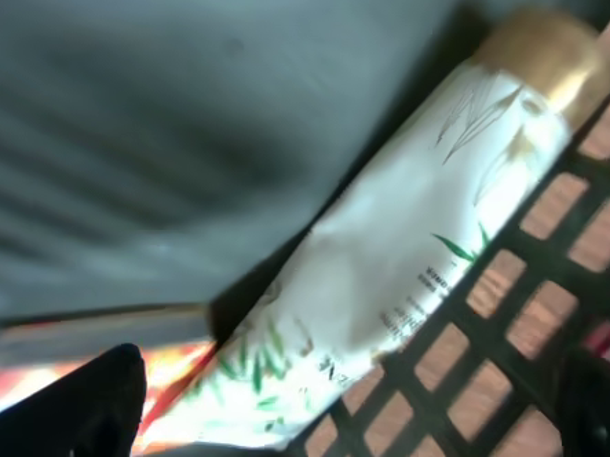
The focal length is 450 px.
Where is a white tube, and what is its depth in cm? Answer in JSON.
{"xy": [411, 251], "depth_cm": 15.9}
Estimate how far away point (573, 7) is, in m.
0.184
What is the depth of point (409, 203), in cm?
16.0
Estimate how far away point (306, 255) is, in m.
0.182
